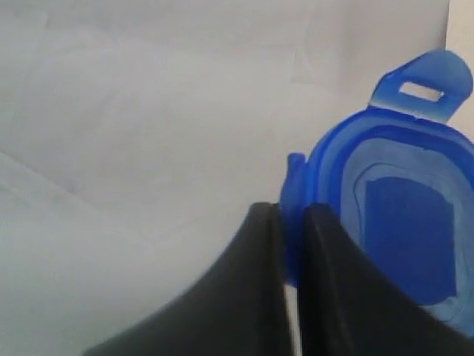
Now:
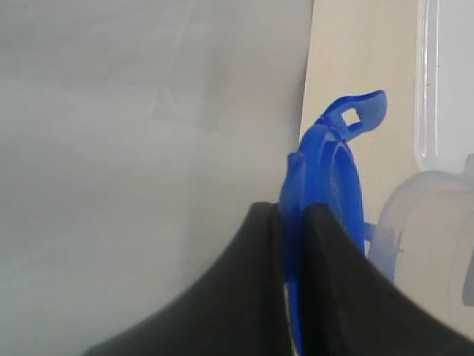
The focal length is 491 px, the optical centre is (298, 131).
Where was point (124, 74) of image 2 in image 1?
[262, 39]
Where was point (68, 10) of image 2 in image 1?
out of view
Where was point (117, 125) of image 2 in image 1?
[257, 90]
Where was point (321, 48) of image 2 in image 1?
out of view
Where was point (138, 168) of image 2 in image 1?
[278, 132]
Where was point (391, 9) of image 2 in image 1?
out of view
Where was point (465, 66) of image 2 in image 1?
out of view
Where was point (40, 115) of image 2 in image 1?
[188, 82]
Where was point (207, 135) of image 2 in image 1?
[343, 98]
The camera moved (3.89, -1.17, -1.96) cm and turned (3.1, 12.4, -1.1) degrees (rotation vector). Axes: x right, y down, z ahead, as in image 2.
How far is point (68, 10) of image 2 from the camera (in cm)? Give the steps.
Match in image 1: out of view, so can't triangulate
Estimated depth ~ 53.8 cm
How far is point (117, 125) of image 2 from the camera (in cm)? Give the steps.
Match in image 1: (257, 90)
Lens distortion: small
With the camera's turn undone = (257, 90) rotated by (-3.1, -12.4, 1.1) degrees = (147, 114)
Parallax in x = 147 - 117 = 30 px
Pixels from centre = 147 - 298 = -151 px
Depth = (focal length * move right - pixels from centre * move ahead) / parallax = (491 * 3.89 - (-151) * (-1.96)) / 30 = (1909.99 - 295.96) / 30 = 1614.03 / 30 = 53.8 cm
